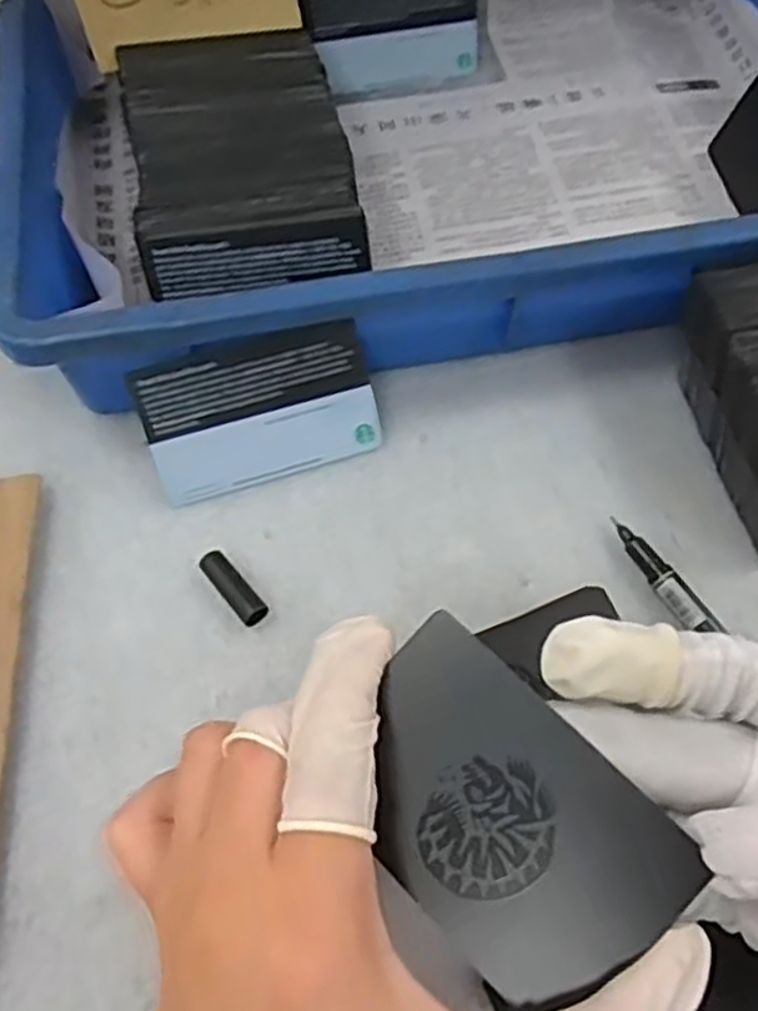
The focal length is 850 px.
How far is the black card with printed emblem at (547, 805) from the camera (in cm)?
19.8
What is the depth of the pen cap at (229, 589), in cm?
30.5
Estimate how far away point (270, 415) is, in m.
0.32
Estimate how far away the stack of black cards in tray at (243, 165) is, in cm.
36.7
